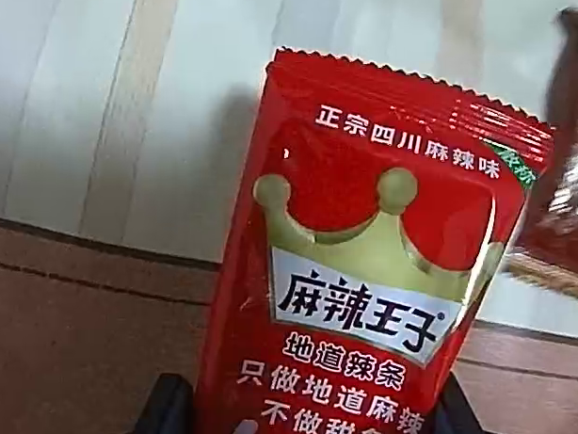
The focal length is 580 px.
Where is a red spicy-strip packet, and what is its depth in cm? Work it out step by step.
Pixel: (359, 347)
Edges: (207, 327), (445, 383)
Size in the image = √((445 - 207)² + (383 - 327)²) = 244 px
True size ≈ 4.6 cm
Depth = focal length · true size / size in the image = 580 · 4.6 / 244 = 10.9 cm
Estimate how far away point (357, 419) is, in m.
0.10
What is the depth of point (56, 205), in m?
0.17
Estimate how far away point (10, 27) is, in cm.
17.1
